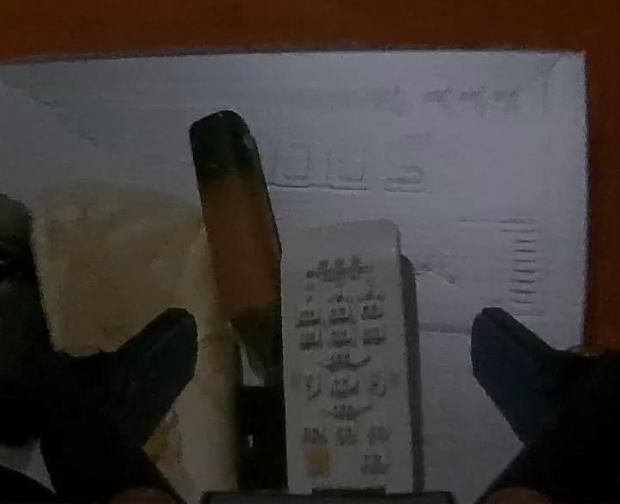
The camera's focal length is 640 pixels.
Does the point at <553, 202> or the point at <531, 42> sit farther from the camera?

the point at <531, 42>

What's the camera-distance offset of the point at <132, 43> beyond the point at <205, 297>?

14.6 centimetres

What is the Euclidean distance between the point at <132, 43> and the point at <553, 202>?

28.0 centimetres

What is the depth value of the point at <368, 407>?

23.3 centimetres

